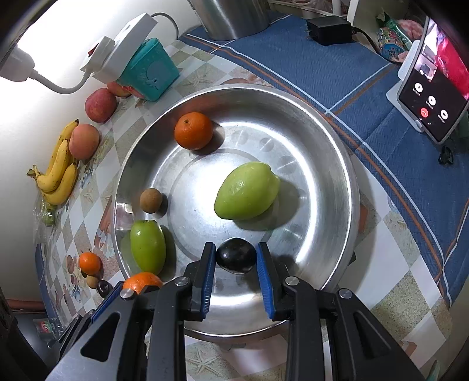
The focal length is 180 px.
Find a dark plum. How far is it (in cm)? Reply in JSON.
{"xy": [236, 256], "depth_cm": 11.3}
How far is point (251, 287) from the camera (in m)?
0.14
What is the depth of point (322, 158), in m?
0.13
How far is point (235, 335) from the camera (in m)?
0.11
